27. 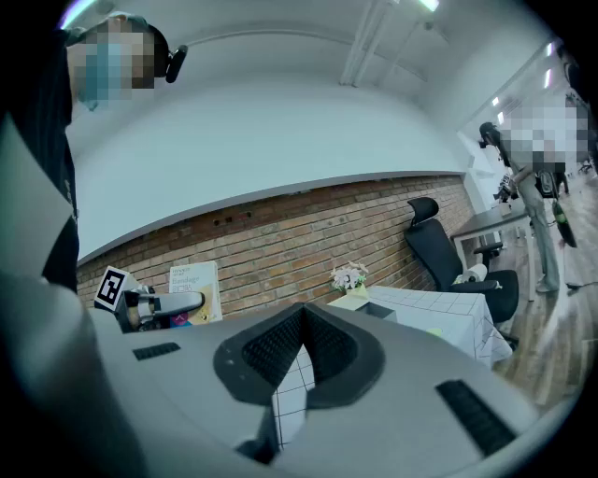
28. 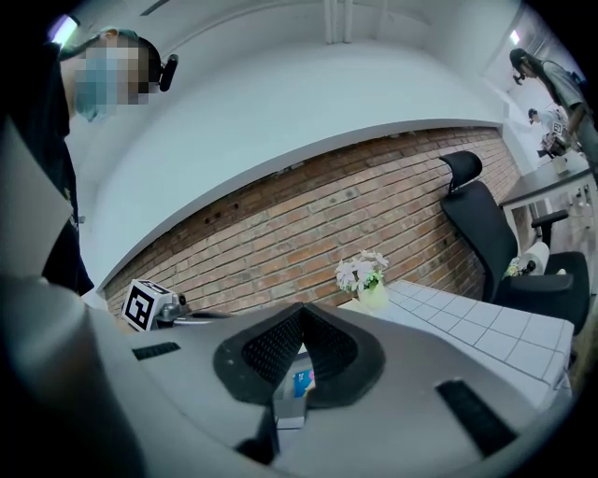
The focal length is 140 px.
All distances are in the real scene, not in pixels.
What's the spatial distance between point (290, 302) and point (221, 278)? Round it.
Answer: 37 centimetres
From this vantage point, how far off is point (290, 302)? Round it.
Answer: 60 centimetres
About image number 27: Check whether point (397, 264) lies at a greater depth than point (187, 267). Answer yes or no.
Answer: yes
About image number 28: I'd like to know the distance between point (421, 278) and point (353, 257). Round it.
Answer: 37 centimetres
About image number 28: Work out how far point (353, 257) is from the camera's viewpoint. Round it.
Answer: 60 centimetres
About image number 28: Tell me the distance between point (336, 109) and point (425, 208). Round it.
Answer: 67 centimetres
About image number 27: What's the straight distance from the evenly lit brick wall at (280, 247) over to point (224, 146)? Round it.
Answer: 68 centimetres
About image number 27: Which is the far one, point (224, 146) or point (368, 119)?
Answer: point (368, 119)
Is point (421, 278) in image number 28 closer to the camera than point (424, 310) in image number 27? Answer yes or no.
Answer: no
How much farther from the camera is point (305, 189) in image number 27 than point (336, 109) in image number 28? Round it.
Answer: 28 centimetres
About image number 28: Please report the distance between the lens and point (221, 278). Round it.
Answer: 65 centimetres
